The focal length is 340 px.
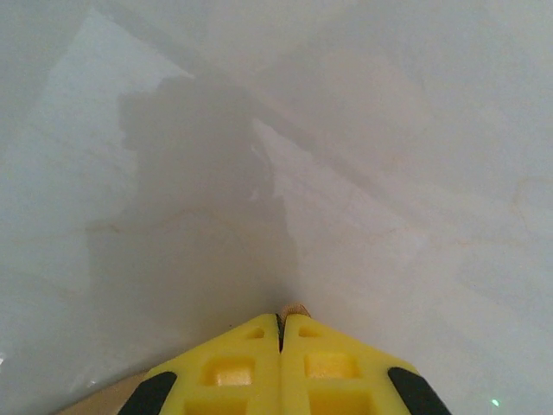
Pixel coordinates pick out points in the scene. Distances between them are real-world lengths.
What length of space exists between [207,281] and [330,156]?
0.153ft

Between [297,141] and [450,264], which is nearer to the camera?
[297,141]

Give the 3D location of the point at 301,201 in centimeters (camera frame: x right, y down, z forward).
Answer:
(0.7, -0.1, 9.2)

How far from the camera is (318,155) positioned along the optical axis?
90 mm

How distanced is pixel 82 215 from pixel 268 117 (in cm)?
5.1

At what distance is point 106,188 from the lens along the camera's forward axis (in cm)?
8.0

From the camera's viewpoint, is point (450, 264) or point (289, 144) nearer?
point (289, 144)

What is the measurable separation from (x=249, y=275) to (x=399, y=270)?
0.047 metres

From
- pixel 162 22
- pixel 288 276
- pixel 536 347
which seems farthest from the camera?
pixel 536 347

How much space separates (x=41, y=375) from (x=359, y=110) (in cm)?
10.7

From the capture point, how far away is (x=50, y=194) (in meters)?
0.078

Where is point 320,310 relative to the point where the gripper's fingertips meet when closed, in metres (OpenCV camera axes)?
(0.012, -0.004, 0.008)

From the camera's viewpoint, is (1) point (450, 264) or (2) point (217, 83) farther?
(1) point (450, 264)

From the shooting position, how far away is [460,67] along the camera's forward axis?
94 mm

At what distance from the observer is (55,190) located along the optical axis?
3.06 inches

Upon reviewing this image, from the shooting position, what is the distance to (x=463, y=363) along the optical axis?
0.393ft

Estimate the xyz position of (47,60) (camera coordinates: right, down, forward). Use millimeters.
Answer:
(-49, -31, 72)

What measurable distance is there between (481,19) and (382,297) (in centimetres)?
8.4

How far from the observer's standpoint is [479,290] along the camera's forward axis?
0.373 ft

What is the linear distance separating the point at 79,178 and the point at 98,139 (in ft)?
0.033

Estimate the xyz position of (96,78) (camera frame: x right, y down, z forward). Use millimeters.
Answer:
(-40, -28, 74)

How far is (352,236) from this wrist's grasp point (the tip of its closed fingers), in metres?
0.034

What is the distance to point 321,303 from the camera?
0.101m

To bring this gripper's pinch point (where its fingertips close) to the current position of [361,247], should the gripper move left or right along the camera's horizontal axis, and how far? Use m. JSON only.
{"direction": "right", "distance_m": 0.023}

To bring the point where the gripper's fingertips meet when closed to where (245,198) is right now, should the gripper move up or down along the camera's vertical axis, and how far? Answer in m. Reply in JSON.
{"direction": "up", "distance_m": 0.037}

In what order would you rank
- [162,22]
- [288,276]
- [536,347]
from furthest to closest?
[536,347] → [288,276] → [162,22]

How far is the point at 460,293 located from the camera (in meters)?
0.112
